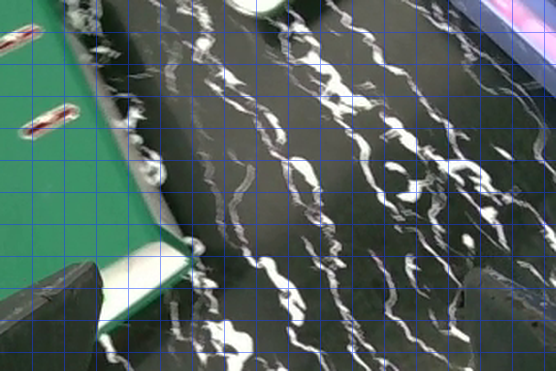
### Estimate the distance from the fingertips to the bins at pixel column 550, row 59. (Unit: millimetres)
approximately 248mm

